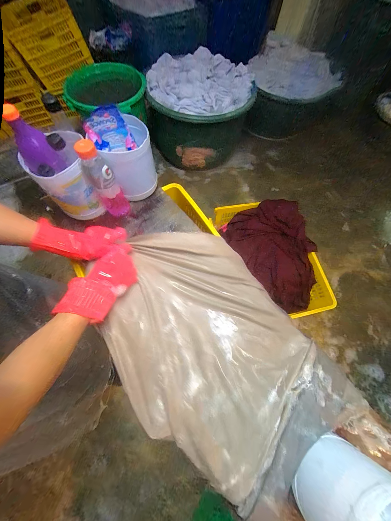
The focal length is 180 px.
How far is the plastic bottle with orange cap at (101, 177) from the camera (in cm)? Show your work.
Opposite edges: (78, 140), (125, 216)
Physical span ≈ 23.2 cm
Span in pixels = sqrt((125 - 78)^2 + (216 - 140)^2) = 89 px
Depth = focal length * physical span / span in pixels = 180 * 23.2 / 89 = 46.9 cm
